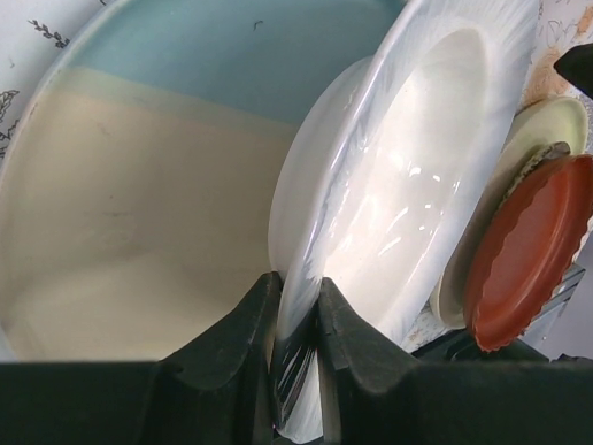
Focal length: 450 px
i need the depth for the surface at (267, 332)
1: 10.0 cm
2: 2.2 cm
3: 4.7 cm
1
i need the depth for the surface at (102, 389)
3.3 cm.
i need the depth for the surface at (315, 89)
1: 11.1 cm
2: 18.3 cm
2
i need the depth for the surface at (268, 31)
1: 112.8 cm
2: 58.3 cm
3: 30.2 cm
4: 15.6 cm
4
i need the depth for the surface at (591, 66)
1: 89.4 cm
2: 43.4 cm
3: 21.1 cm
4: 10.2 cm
3
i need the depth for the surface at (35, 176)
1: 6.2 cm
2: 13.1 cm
2
